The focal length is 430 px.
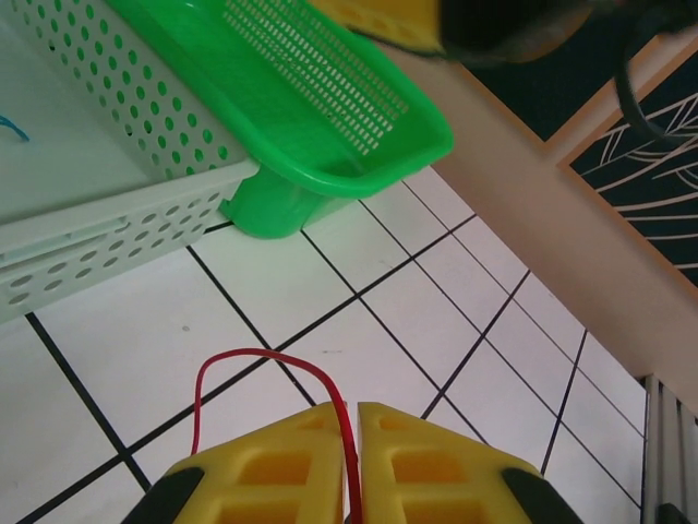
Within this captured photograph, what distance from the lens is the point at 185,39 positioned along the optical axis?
441mm

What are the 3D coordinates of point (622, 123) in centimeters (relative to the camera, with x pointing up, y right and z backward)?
(16.6, 32.5, -50.5)

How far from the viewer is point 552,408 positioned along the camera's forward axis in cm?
39.8

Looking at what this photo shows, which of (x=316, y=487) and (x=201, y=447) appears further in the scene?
(x=201, y=447)

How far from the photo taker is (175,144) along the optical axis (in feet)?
0.91

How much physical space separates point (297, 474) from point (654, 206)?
58.6cm

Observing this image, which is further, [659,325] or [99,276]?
[659,325]

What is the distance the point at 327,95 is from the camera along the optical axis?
0.47 metres

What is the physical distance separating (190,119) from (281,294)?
129mm

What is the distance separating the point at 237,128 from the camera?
23.8 cm

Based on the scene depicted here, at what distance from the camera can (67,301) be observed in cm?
22.6

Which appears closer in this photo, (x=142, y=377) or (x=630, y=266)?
(x=142, y=377)

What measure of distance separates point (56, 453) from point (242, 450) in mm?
167

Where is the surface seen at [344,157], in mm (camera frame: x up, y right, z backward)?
(115, -3, -465)

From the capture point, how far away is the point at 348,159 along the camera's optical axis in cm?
46.6

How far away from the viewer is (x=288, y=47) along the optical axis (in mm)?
471

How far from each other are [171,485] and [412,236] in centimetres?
40.9

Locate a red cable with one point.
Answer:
[262,352]
